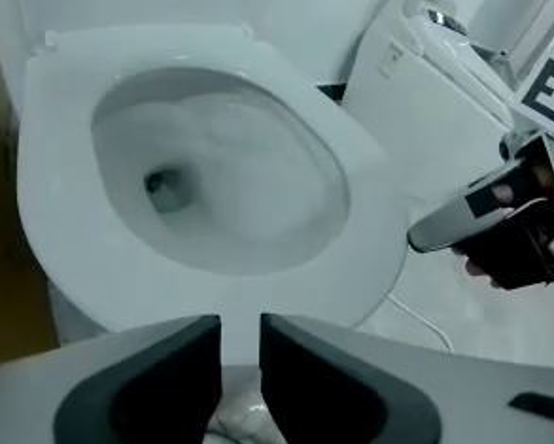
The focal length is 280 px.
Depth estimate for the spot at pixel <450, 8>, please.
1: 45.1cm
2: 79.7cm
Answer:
2
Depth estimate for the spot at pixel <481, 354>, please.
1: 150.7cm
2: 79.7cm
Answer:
2
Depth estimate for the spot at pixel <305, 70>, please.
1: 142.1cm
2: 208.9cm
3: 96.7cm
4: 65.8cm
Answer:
3
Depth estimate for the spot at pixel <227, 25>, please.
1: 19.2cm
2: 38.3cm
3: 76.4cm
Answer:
2
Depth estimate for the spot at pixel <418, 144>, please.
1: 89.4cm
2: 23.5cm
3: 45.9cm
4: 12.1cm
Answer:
1
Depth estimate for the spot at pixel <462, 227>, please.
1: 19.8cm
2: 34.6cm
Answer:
1
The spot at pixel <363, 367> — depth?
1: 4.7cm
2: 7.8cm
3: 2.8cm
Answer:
2
